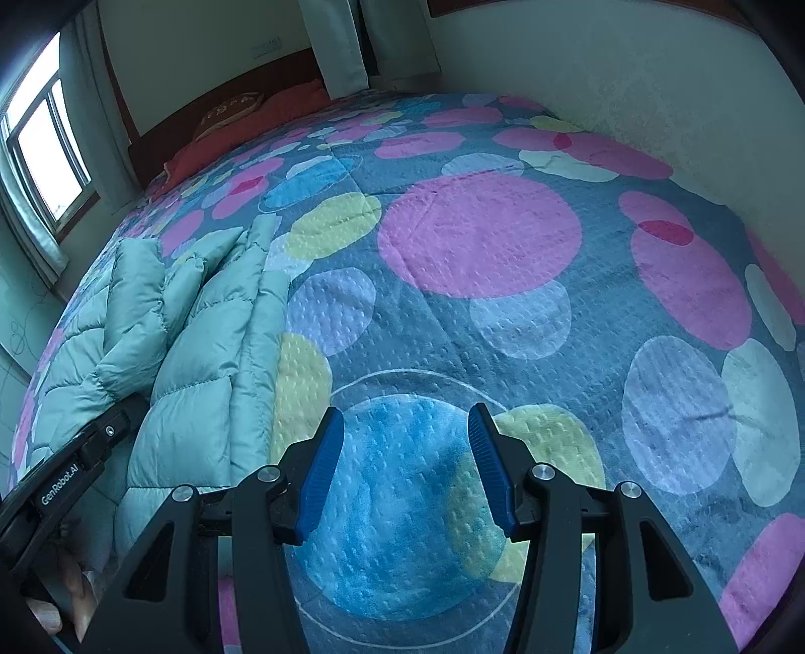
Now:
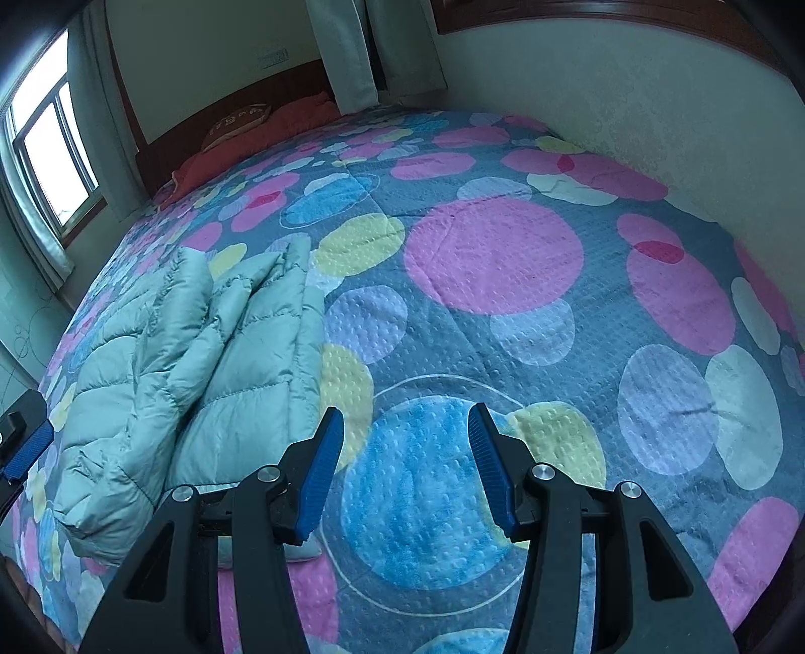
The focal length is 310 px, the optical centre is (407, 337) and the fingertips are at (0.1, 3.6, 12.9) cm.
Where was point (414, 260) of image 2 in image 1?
[388, 239]
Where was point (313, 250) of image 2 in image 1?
[285, 233]
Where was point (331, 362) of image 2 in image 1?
[289, 354]
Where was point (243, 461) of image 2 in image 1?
[180, 463]
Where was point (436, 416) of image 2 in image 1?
[401, 419]
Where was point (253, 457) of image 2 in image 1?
[189, 460]
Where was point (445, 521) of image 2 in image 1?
[406, 546]
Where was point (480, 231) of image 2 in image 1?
[465, 207]
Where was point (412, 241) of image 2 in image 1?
[388, 219]
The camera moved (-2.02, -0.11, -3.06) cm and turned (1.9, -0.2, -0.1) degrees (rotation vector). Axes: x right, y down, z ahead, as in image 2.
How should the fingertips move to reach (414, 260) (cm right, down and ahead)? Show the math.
Match in image 1: (388, 239)
Lens distortion: small
Corrected for the turn = (388, 239) rotated by (-1.9, 0.2, 0.1) degrees = (389, 250)
Disparity in x = 389 - 414 = -25 px
Pixels from centre = 389 - 407 = -18 px
Depth = (focal length · move right - pixels from centre · move ahead) / disparity = (310 · (-2.02) - (-18) · (-3.06)) / (-25) = (-626.2 - 55.08) / (-25) = -681.28 / (-25) = 27.3 cm
Right of the camera ≈ 0.6 cm
Down from the camera ≈ -7.0 cm
Offset = (right, down, depth) - fingertips = (0.6, -7.0, 27.3) - (0.1, 3.6, 12.9) = (0.5, -10.6, 14.4) cm
Between the fingers? no
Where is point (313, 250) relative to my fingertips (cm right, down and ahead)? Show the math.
Match in image 1: (285, 233)
Lens distortion: too large to triangulate
Depth by eye ≈ 33.0 cm
Right of the camera ≈ -10.7 cm
Down from the camera ≈ -9.9 cm
Offset = (right, down, depth) - fingertips = (-10.7, -9.9, 33.0) - (0.1, 3.6, 12.9) = (-10.8, -13.5, 20.1) cm
Between the fingers? no
